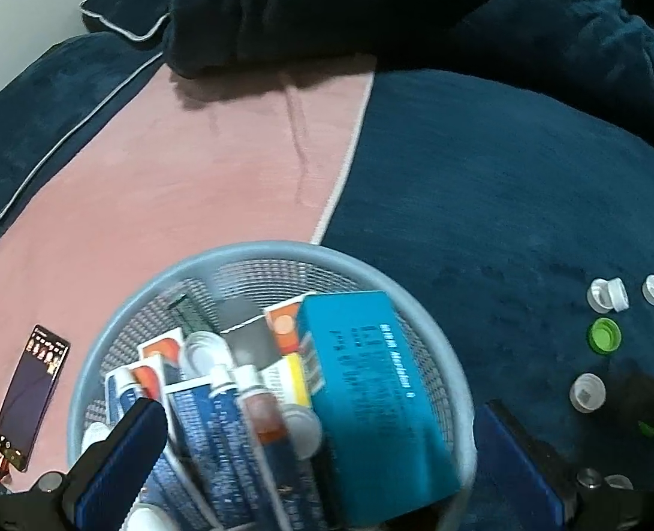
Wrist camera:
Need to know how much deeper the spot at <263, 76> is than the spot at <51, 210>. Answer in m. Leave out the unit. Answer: 0.110
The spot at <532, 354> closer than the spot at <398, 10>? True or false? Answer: True
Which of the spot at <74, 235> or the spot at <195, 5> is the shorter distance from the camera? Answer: spot at <195, 5>
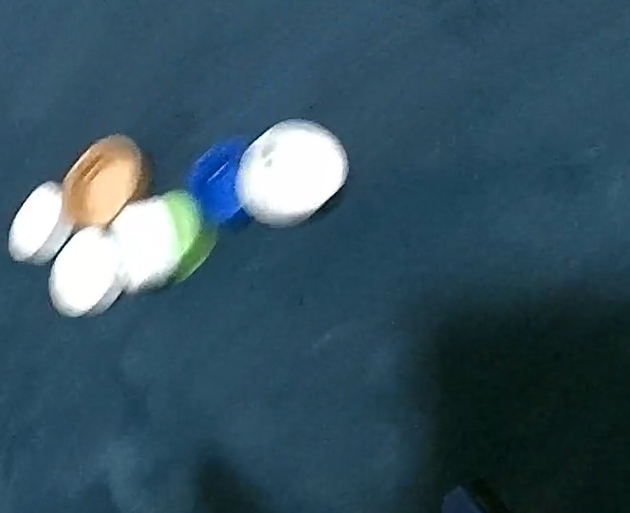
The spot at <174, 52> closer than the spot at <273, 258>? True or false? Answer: False
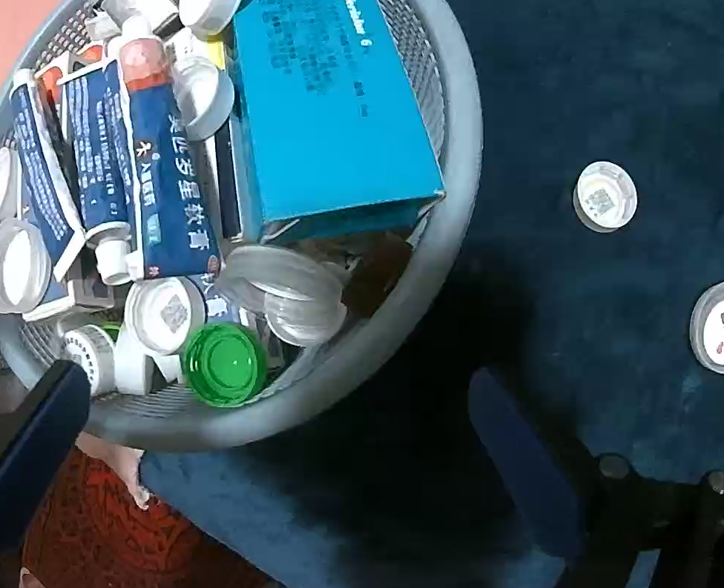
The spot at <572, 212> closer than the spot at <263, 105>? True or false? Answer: False
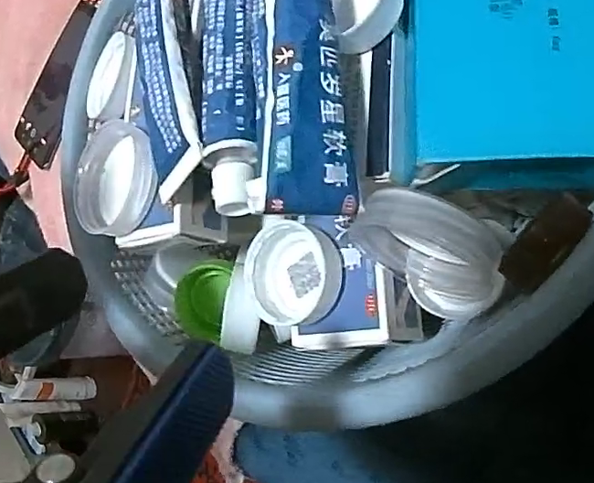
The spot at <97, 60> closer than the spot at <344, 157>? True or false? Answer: False
